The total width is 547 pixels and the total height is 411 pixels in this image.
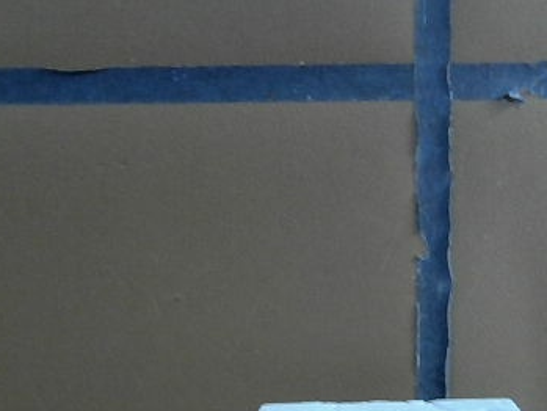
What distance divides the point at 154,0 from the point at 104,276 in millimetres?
75

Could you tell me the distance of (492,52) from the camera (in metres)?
0.190

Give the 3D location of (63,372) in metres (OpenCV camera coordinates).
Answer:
(-0.057, 0.045, 0.200)

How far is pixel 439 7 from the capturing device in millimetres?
192

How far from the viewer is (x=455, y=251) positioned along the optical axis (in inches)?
7.52

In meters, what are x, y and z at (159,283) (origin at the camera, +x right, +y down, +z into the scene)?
(-0.031, 0.021, 0.198)

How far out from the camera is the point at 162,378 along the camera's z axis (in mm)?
198

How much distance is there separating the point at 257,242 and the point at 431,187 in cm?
4.9

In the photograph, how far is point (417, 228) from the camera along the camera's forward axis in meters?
0.192

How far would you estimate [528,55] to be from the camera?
190 millimetres

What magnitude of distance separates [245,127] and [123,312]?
60 mm

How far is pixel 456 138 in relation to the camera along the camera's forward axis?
191 millimetres

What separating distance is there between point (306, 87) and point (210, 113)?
27 millimetres

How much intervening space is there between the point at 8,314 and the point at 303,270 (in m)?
0.080

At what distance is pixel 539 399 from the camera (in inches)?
7.44

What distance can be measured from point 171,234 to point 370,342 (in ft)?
0.200

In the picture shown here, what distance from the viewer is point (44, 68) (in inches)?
7.90

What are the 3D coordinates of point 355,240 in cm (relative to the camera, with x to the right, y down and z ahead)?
(2.2, 0.9, 19.3)
